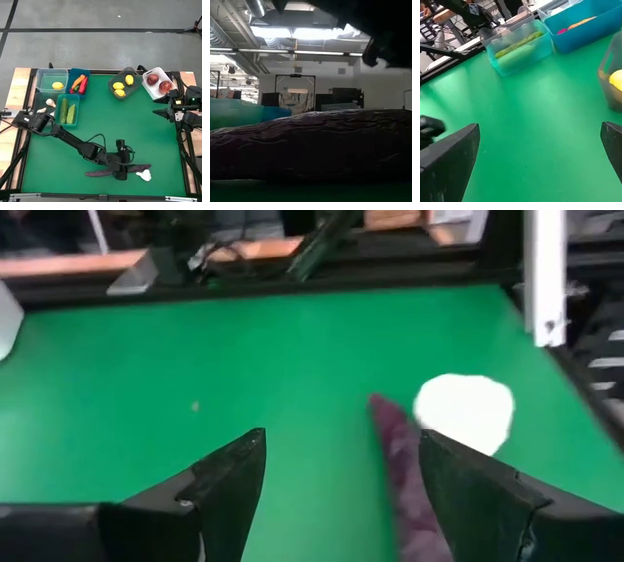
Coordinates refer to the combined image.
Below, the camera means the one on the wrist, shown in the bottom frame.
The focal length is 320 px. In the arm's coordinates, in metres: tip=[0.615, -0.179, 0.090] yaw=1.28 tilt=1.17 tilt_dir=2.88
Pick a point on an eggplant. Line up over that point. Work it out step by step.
Eggplant: at (402, 474)
Where the gripper would land: (348, 551)
Gap right in the picture ~ 0.034 m
Gap up in the picture ~ 0.031 m
Picture right, in the arm's axes = (cos(yaw), sin(yaw)) = (cos(1.28), sin(1.28)) = (0.287, 0.958)
Picture up, in the arm's axes = (-sin(yaw), cos(yaw)) = (-0.958, 0.287)
Move = gap right * picture right + gap up * picture up = 0.034 * (0.287, 0.958) + 0.031 * (-0.958, 0.287) = (-0.020, 0.041) m
Target = tip + move = (0.615, -0.179) + (-0.020, 0.041) = (0.595, -0.138) m
Distance to move = sqrt((-0.020)**2 + 0.041**2) = 0.046 m
Lined up to begin with (within 0.02 m)? 0.046 >= 0.02, so no
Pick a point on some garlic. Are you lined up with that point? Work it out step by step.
Garlic: at (466, 410)
Where the gripper would land: (348, 551)
Gap right in the picture ~ 0.074 m
Gap up in the picture ~ 0.059 m
Picture right, in the arm's axes = (cos(yaw), sin(yaw)) = (cos(1.28), sin(1.28)) = (0.287, 0.958)
Picture up, in the arm's axes = (-sin(yaw), cos(yaw)) = (-0.958, 0.287)
Move = gap right * picture right + gap up * picture up = 0.074 * (0.287, 0.958) + 0.059 * (-0.958, 0.287) = (-0.035, 0.088) m
Target = tip + move = (0.615, -0.179) + (-0.035, 0.088) = (0.580, -0.091) m
Distance to move = sqrt((-0.035)**2 + 0.088**2) = 0.095 m
Lined up (within 0.02 m)? 0.095 >= 0.02, so no
